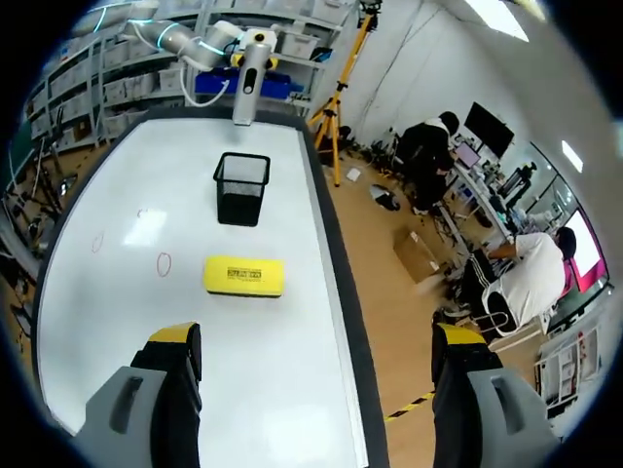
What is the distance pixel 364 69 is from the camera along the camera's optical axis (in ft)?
5.780

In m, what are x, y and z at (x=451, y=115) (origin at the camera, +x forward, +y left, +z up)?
(1.251, -1.161, 1.059)

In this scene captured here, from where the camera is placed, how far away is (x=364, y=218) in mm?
1720

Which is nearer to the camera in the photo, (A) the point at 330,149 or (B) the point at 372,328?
(B) the point at 372,328

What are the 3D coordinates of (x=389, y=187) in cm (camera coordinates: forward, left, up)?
(222.8, -84.9, 58.8)

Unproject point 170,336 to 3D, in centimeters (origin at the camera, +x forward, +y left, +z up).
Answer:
(6.8, 6.6, -4.5)

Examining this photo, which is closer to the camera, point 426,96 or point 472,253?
point 472,253

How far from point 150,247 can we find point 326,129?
2111 mm

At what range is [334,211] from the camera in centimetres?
43.5

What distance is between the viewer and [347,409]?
0.207 m

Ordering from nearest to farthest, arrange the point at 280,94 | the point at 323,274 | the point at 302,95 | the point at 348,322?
the point at 348,322
the point at 323,274
the point at 280,94
the point at 302,95

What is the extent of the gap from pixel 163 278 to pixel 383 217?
181.4 centimetres

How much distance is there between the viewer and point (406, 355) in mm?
1078

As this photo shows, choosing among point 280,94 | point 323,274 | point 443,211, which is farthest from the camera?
point 443,211

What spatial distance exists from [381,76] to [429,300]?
2510mm

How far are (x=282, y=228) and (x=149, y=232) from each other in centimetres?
24.1

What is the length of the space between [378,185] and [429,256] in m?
1.102

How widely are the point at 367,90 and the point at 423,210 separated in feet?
5.266

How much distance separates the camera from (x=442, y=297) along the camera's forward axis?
1471 mm

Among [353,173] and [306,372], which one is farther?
[353,173]

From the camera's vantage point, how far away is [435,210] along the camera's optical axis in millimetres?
2265

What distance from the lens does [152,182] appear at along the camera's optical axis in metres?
0.316

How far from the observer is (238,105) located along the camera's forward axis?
0.332 meters
